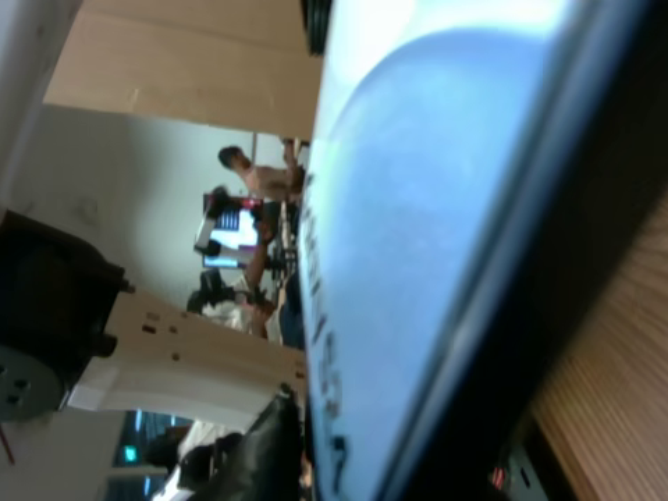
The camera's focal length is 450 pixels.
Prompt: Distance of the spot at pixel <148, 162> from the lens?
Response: About 3776 mm from the camera.

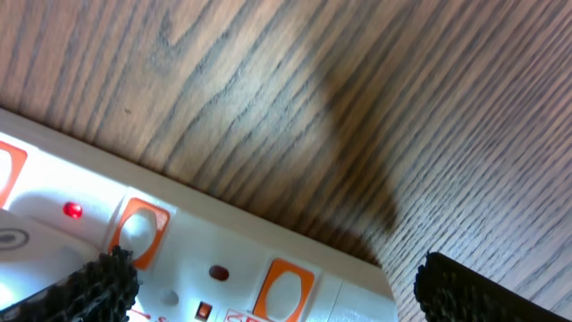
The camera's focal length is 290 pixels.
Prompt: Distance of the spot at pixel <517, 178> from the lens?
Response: About 104 mm from the camera.

